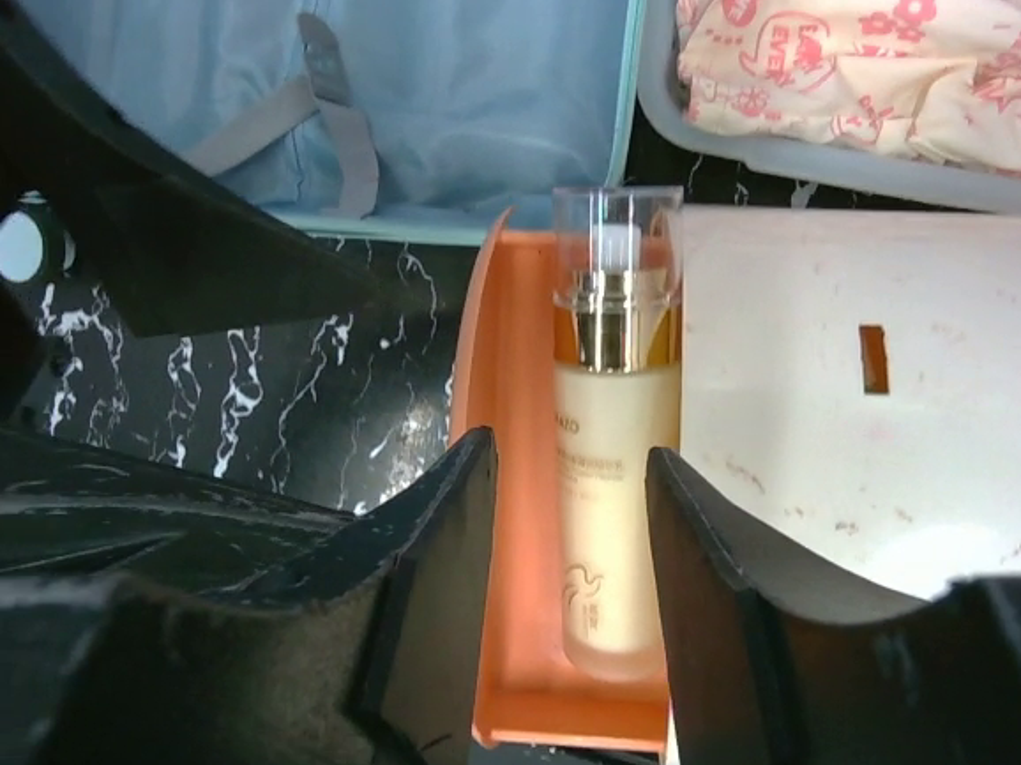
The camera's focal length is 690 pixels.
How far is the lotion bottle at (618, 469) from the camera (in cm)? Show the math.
Real size ≈ 16.6 cm
Edges: (618, 189), (618, 681)
Apparent size = 681 − 189 = 492 px
Depth = focal length × real size / apparent size = 690 × 16.6 / 492 = 23.3 cm
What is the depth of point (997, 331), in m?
0.203
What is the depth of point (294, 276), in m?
0.205
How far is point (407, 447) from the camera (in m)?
0.475
